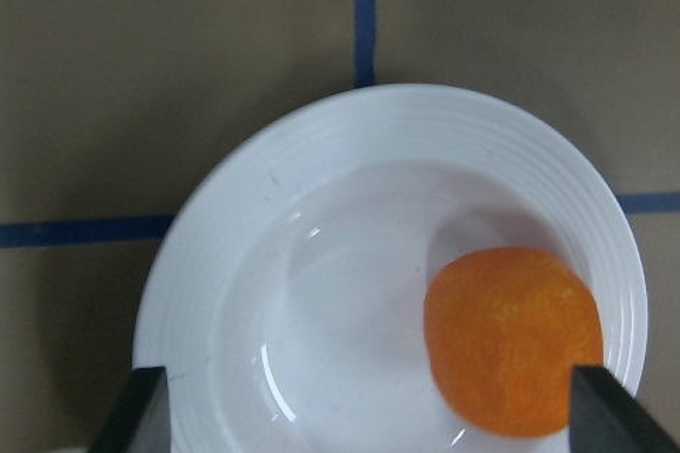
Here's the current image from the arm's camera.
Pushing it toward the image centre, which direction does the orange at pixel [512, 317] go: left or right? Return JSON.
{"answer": "left"}
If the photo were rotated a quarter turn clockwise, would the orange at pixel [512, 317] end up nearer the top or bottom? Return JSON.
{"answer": "bottom"}
